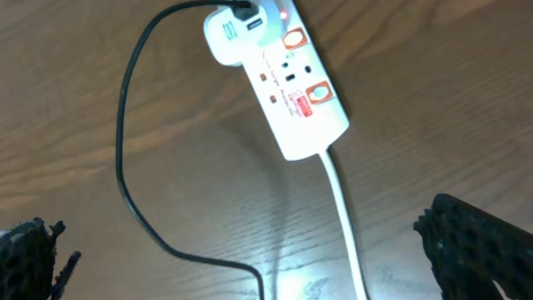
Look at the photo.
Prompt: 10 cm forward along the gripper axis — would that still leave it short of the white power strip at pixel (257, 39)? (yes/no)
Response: Yes

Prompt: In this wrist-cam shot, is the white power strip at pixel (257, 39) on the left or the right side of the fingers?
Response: Right

